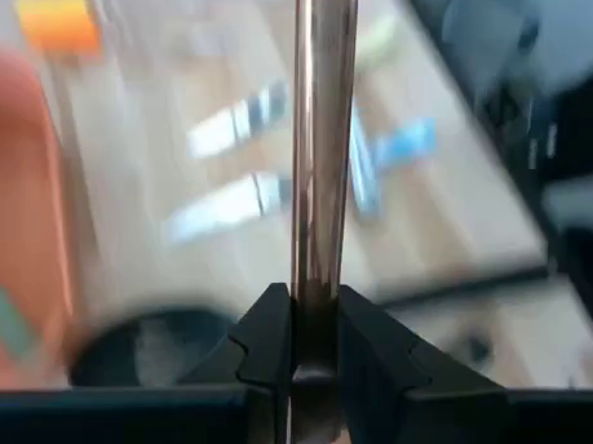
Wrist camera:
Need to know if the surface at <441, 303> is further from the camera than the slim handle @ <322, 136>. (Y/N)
Y.
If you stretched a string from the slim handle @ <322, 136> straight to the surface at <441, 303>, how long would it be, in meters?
0.250 m.
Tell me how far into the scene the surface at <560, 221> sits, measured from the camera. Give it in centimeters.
34.5 cm.
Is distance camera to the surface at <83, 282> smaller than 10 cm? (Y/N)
N.
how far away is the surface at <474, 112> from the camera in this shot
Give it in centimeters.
38.0 cm.
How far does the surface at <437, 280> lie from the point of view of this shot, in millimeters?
312 mm.
